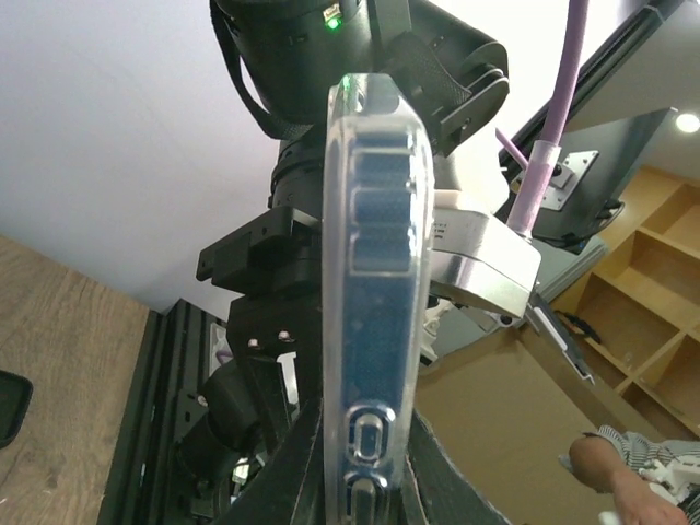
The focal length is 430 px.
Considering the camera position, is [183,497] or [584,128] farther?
[584,128]

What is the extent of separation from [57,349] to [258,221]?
442mm

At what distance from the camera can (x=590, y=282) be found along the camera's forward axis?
4.01m

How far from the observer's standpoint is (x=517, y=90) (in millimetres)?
706

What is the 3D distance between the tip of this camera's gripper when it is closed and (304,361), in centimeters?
6.8

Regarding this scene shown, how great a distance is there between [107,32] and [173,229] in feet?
0.89

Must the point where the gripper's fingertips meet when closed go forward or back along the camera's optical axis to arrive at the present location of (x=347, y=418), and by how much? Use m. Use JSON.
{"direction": "back", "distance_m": 0.035}

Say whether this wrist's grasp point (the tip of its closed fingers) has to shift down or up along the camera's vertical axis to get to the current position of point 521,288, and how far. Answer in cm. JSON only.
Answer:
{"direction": "up", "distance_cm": 2.8}

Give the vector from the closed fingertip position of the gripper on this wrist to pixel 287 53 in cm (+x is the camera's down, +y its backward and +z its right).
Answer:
(-11.5, -6.4, -2.6)

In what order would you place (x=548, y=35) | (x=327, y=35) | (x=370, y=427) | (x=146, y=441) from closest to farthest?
(x=370, y=427) < (x=327, y=35) < (x=146, y=441) < (x=548, y=35)

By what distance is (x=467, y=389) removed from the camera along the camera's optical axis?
3649 millimetres

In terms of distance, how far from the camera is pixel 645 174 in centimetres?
392.8

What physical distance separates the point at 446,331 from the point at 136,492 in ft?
11.07

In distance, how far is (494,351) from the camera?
3.76 m

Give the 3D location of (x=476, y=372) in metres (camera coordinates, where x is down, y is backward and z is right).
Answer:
(0.921, -3.713, 1.058)

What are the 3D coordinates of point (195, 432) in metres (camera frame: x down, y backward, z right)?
(0.178, -0.457, -0.171)

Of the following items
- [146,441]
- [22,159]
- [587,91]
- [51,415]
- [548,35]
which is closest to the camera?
[51,415]

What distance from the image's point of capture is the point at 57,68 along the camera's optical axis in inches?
20.80

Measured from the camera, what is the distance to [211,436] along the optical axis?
441mm

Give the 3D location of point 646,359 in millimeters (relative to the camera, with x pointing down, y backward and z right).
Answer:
(706, -3218, 2222)

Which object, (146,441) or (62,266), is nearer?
(146,441)

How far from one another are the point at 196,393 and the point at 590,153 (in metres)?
0.73

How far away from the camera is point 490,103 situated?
0.24 metres

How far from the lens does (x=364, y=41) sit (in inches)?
6.89

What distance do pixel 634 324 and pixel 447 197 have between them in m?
4.08

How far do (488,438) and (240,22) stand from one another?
11.742 feet
